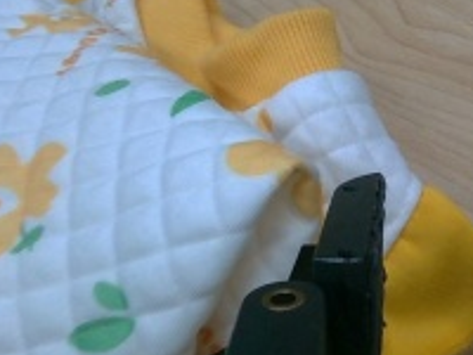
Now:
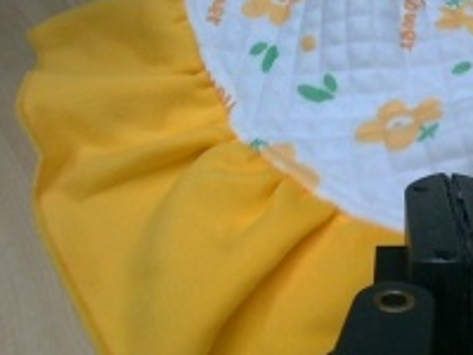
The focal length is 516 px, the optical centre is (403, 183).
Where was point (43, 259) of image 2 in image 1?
out of view
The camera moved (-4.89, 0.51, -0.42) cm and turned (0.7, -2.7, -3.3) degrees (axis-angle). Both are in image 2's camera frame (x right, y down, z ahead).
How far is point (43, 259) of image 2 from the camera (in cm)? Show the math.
Same point in image 1: out of view, so can't triangulate
Depth ≈ 17.2 cm
